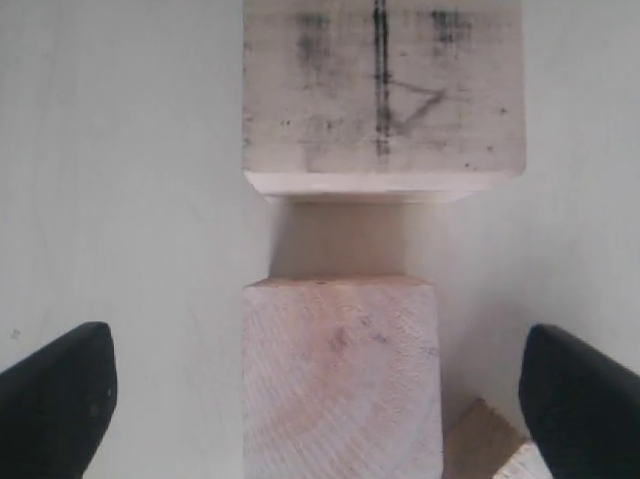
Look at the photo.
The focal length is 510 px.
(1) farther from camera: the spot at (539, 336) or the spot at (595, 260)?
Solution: spot at (595, 260)
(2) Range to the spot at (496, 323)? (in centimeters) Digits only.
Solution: 21.8
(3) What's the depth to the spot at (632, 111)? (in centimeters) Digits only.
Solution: 21.9
